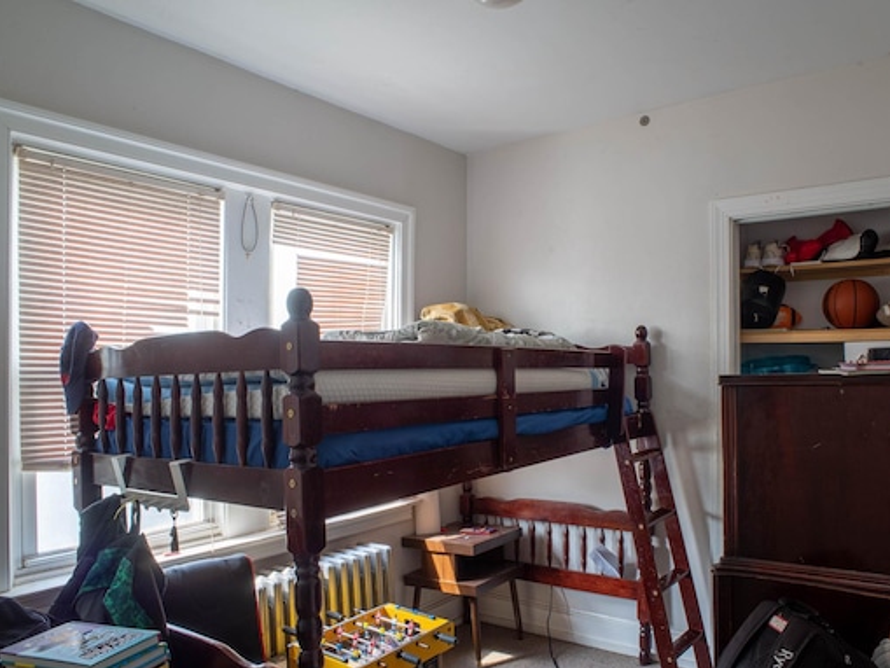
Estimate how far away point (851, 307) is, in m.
2.951
